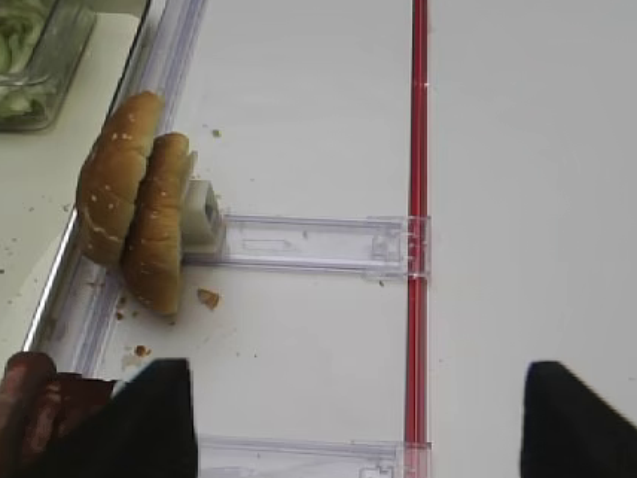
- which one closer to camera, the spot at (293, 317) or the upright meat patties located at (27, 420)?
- The upright meat patties located at (27, 420) is in front.
